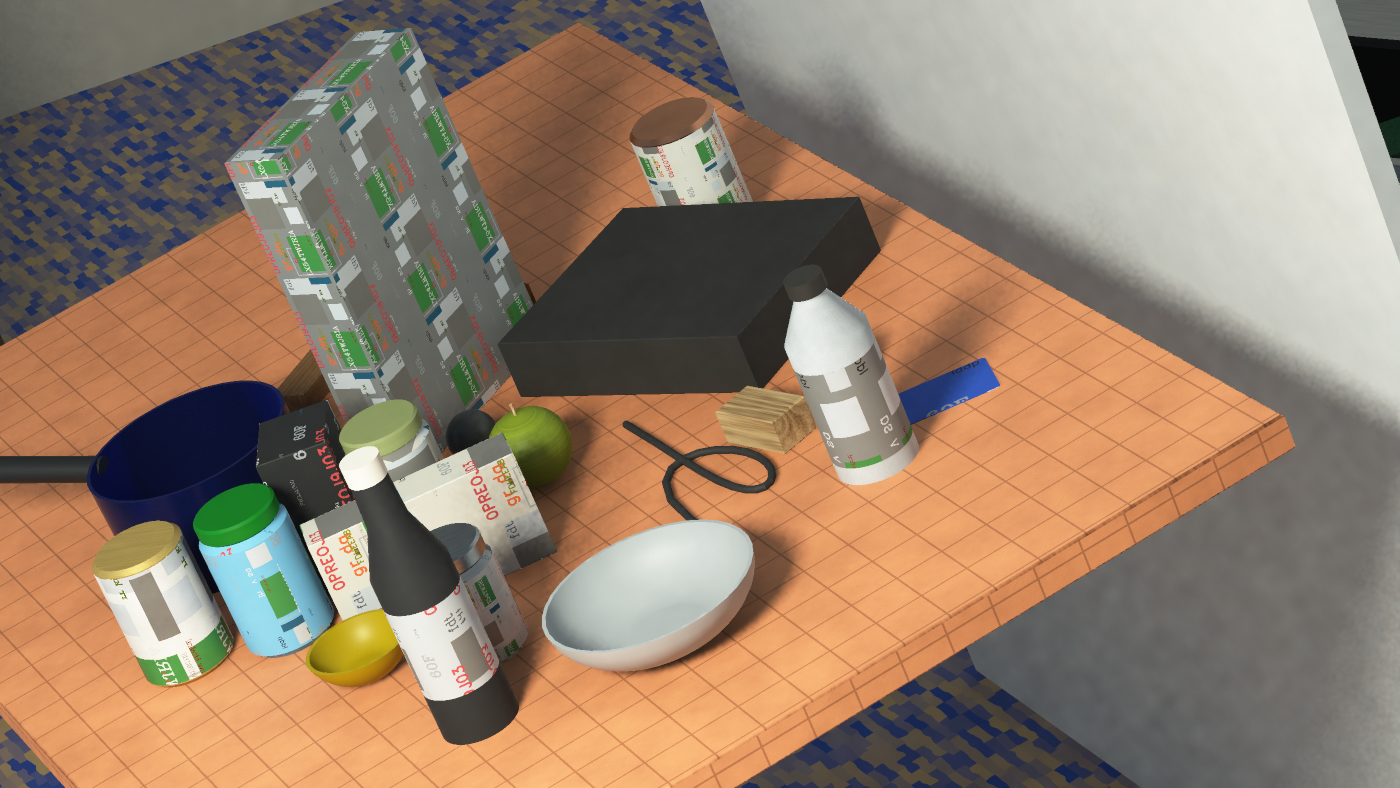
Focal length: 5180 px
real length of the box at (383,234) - 0.30 m
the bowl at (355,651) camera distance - 3.89 m
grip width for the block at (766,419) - 0.05 m
